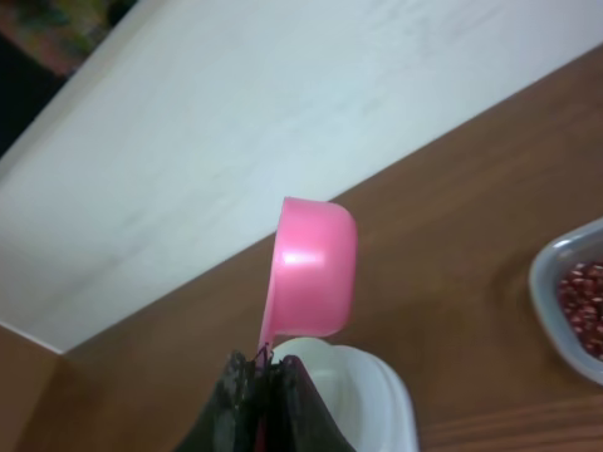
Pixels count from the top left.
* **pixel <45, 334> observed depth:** 951 mm
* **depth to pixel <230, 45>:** 520 mm
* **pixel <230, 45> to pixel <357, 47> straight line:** 163 mm
